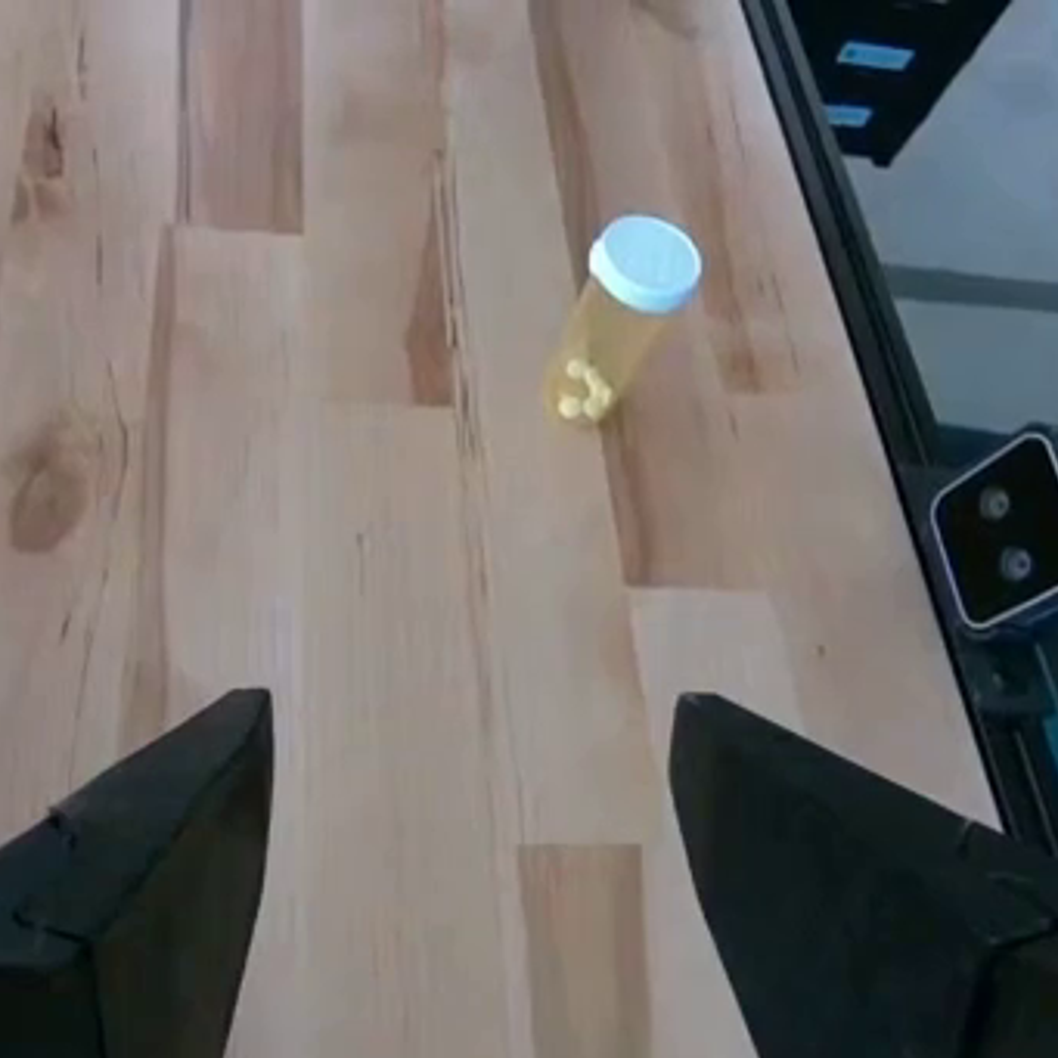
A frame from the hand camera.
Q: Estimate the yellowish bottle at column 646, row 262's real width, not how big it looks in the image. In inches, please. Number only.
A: 0.9
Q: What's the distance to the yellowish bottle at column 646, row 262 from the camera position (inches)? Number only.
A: 9.9
